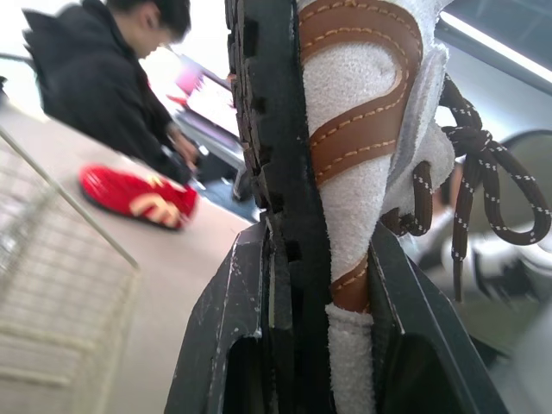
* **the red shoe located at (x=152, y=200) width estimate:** 5 cm.
